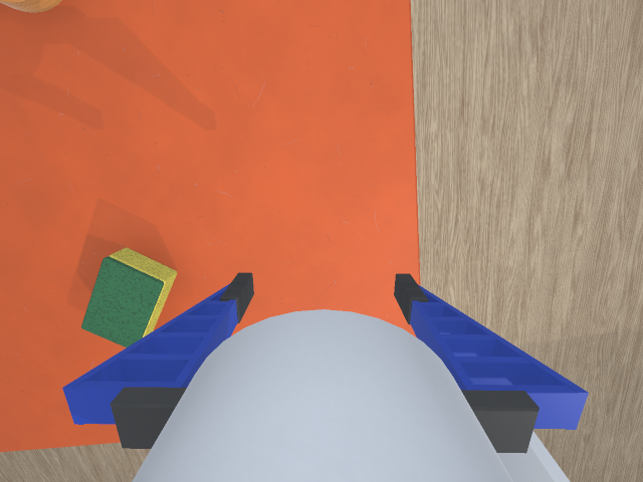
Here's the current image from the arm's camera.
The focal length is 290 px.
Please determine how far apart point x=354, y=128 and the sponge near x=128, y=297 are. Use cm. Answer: 26.9cm.
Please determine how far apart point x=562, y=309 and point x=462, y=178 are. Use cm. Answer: 74.6cm.
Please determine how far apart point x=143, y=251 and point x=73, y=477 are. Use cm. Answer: 223.7cm.
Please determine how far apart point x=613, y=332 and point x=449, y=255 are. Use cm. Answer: 83.6cm.
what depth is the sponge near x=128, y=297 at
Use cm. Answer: 27.9cm.
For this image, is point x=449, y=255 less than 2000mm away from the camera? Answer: Yes.
